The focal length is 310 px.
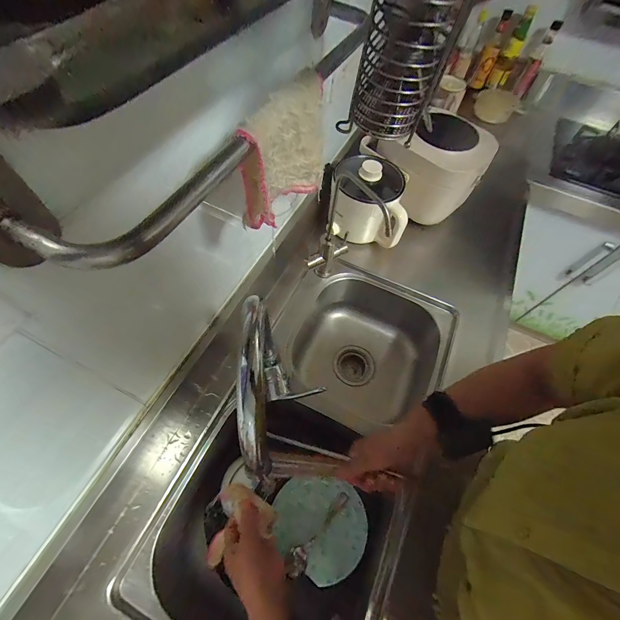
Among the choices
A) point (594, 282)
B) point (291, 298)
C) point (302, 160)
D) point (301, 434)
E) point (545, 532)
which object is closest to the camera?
point (545, 532)

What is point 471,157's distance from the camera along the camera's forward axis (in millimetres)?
723

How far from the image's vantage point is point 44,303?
24.4 cm

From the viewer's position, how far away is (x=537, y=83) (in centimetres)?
115.9

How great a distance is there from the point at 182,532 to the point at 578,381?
0.669 meters

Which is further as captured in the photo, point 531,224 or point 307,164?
point 531,224

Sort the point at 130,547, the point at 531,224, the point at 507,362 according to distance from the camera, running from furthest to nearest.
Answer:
1. the point at 531,224
2. the point at 130,547
3. the point at 507,362

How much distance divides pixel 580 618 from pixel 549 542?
4.1cm

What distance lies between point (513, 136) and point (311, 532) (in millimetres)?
1413

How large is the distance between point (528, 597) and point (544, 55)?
1517 millimetres

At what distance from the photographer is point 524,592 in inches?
8.86

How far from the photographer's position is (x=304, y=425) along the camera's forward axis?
66.3 centimetres

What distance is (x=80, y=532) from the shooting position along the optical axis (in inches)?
18.17

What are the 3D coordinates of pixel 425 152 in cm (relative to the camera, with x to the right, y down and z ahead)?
(24.9, -34.2, 66.4)

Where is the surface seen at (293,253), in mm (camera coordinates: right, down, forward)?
(-40, -136, 732)

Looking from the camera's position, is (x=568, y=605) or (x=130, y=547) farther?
(x=130, y=547)

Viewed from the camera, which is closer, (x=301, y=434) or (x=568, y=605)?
(x=568, y=605)

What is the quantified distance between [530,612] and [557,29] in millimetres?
1555

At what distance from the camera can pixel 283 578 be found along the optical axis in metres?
0.391

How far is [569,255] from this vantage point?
1.380 m

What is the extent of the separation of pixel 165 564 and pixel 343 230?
2.472 ft

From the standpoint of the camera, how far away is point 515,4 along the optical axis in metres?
1.084

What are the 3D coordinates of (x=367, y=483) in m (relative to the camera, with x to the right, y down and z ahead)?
(0.086, 0.259, 0.459)
